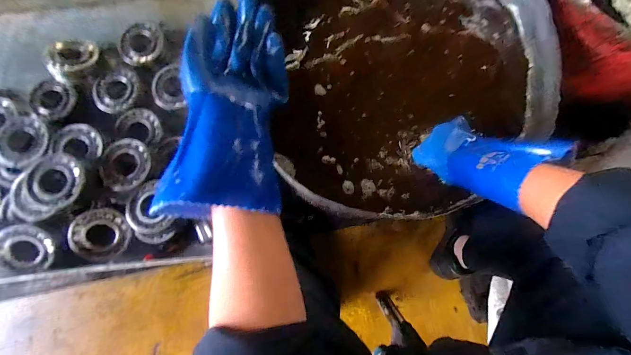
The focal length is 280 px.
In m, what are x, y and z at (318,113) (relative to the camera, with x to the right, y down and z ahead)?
(0.006, -0.122, 0.523)

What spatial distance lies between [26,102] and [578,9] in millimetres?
1183

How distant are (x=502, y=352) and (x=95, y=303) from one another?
922mm

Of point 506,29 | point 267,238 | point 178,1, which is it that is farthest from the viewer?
point 178,1

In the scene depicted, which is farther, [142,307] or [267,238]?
[142,307]

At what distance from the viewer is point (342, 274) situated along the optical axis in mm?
784

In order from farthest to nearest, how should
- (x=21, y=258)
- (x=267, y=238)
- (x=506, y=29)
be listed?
(x=21, y=258) > (x=506, y=29) > (x=267, y=238)

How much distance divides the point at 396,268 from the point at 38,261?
0.861m

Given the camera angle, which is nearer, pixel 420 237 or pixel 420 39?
pixel 420 39

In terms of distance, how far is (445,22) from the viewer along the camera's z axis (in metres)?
0.555

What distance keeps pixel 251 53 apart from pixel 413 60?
369 mm

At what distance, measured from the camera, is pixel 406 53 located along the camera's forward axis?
0.550 meters

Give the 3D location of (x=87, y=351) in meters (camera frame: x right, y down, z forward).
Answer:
(-0.610, 0.467, 0.737)

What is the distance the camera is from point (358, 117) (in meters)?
0.530

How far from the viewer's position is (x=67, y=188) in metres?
0.574

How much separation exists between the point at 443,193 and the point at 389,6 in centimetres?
37.9

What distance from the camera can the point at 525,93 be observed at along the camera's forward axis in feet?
1.729

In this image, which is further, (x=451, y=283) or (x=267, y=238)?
(x=451, y=283)

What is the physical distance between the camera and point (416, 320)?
2.447 feet

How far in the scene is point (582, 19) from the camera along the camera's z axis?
50.0 centimetres

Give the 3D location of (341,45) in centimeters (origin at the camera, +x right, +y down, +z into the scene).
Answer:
(5.1, -25.9, 54.1)

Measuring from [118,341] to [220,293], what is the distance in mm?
750

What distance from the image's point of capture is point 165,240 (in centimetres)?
64.2
